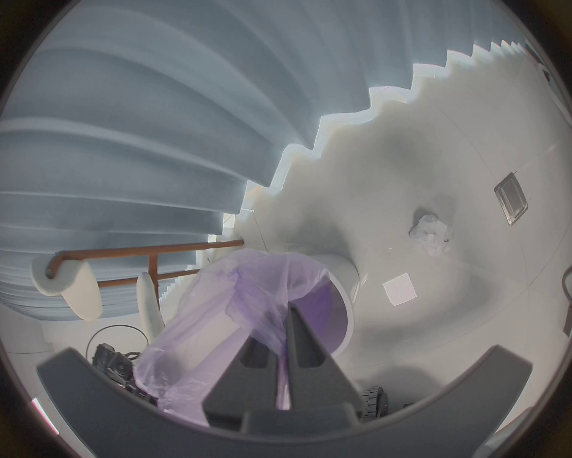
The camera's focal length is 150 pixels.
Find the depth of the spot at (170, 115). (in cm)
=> 23.2
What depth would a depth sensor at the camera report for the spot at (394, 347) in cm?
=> 32.1
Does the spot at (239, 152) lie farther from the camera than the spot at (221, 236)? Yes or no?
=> no
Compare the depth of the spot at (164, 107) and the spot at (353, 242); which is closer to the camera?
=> spot at (164, 107)
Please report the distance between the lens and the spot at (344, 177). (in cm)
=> 44.7
